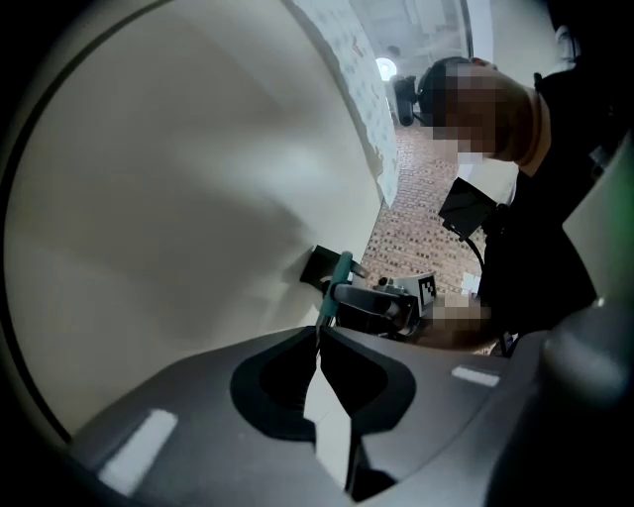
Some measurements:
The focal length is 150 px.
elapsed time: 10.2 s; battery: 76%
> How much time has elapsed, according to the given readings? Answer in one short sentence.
The elapsed time is 10.2 s.
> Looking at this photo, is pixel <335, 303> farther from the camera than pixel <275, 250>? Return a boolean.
False
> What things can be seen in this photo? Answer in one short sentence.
There is a person in dark clothes with a device on their head, a handheld gripper with a teal part, a large pale surface, a patterned floor and a bright light.
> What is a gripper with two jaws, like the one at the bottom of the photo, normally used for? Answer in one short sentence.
It is normally used for grasping and holding objects.
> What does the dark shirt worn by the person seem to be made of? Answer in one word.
Fabric
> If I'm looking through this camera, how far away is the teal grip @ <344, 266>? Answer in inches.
Around 8.5 in.
